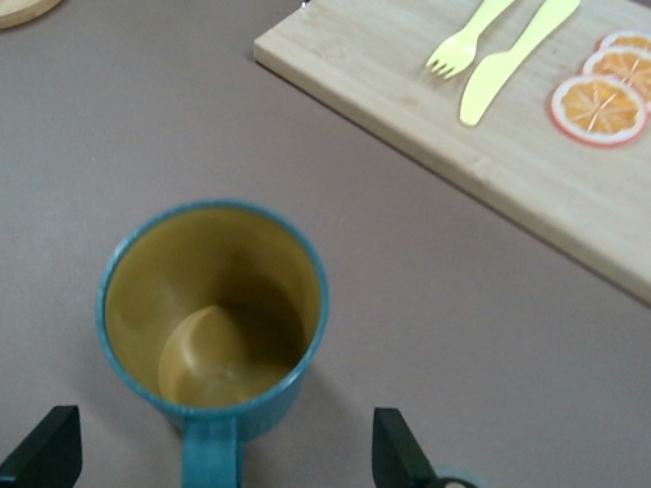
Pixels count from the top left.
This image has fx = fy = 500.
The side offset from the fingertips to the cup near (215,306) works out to 13 mm to the left.
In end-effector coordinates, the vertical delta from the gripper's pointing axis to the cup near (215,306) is 21 mm up.
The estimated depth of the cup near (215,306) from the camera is 275 mm.
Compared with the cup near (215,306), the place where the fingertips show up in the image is lower.
